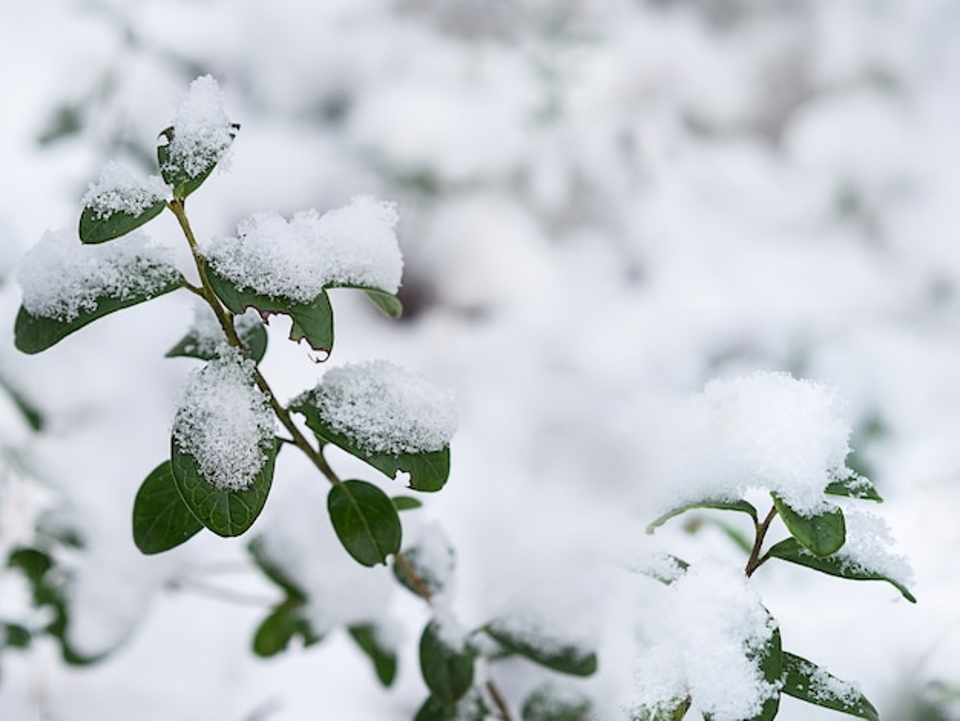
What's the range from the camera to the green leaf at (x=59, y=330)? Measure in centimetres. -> Close to 26.3 centimetres.
